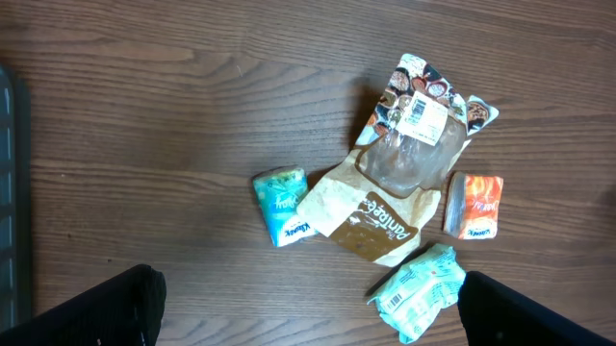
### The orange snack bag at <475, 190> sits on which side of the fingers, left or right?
right

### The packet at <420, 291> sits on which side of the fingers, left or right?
right

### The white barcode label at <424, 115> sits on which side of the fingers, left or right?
right

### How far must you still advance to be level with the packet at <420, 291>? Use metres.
0.193

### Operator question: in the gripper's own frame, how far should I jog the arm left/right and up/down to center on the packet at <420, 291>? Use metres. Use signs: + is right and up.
[0.128, -0.208]

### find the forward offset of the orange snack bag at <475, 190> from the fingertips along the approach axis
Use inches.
9.3

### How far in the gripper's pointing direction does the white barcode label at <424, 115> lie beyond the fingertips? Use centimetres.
21.8

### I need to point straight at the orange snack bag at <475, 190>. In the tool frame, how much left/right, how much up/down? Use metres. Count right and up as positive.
[0.188, -0.099]

